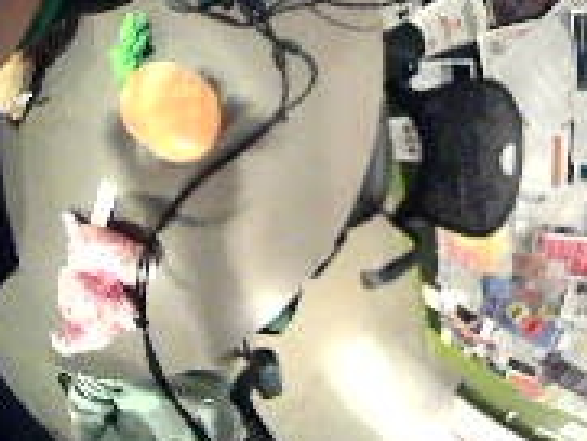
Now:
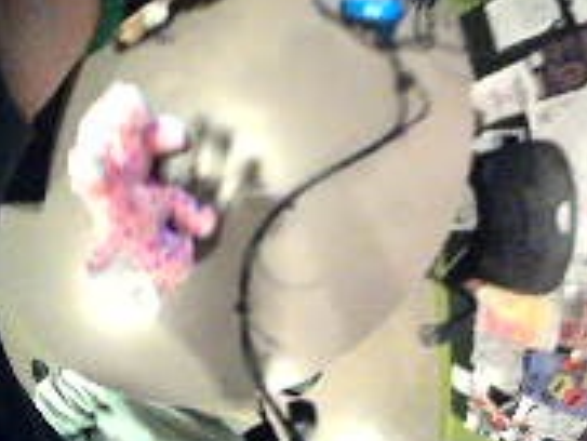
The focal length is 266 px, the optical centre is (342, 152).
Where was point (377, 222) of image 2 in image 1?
[271, 212]
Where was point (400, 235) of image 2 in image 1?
[299, 219]
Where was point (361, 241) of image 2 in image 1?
[258, 233]
